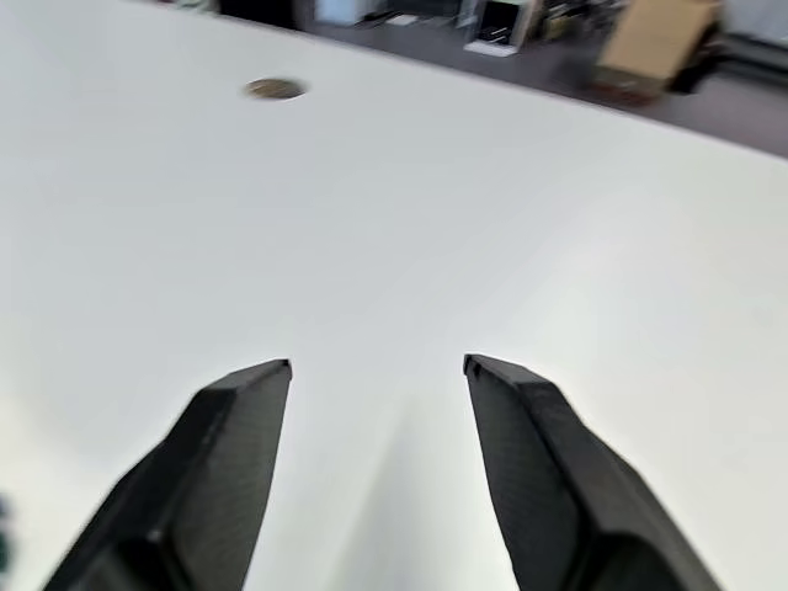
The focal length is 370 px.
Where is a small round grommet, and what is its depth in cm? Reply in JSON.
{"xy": [272, 88], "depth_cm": 34.1}
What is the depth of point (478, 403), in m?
0.10
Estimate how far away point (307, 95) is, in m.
0.34
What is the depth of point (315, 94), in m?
0.34
